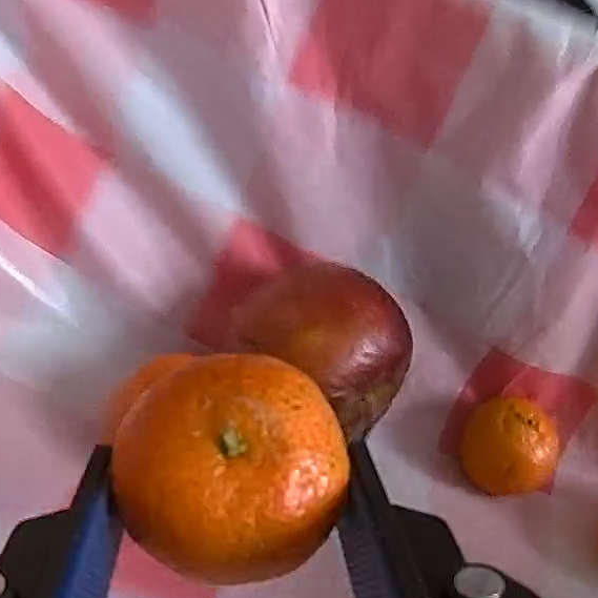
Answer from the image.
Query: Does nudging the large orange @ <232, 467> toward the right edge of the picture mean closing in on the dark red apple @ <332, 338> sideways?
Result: Yes
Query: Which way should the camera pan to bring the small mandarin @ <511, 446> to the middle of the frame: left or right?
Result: Right
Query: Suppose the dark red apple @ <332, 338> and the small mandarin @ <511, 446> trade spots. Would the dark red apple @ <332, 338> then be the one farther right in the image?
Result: Yes
